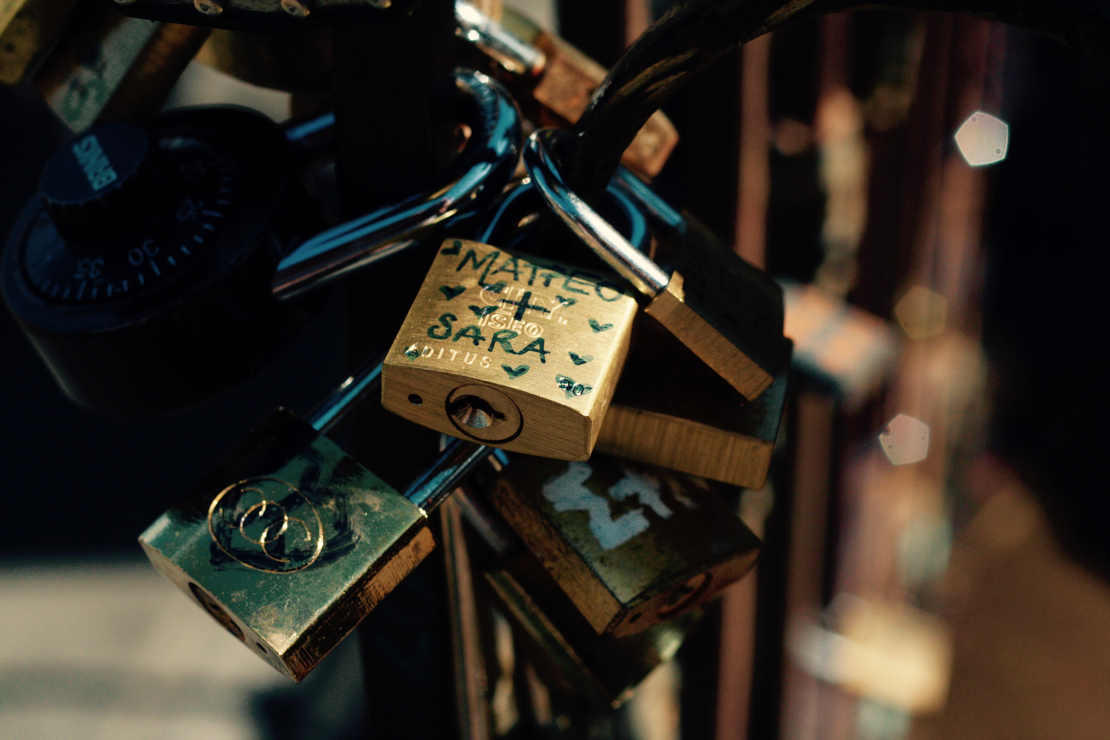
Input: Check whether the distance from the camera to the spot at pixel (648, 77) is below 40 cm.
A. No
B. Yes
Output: B
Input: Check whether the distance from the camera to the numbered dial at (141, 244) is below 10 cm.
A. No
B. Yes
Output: A
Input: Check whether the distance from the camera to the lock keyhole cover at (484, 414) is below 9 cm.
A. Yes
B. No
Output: B
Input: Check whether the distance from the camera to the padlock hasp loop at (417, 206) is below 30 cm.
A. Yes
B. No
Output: A
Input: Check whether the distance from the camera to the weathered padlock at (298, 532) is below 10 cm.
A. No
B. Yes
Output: A
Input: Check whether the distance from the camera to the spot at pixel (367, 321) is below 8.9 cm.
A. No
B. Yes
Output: A
